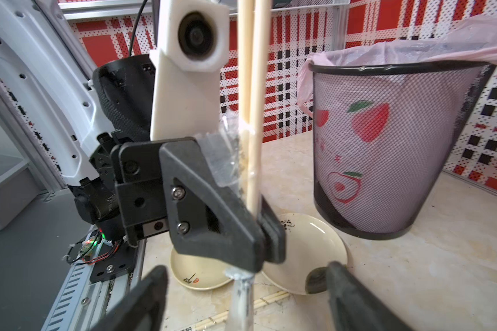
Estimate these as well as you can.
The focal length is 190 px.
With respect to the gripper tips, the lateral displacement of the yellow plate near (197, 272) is eighty-three millimetres left.
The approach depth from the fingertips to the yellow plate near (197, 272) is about one hundred sixty-one millimetres.
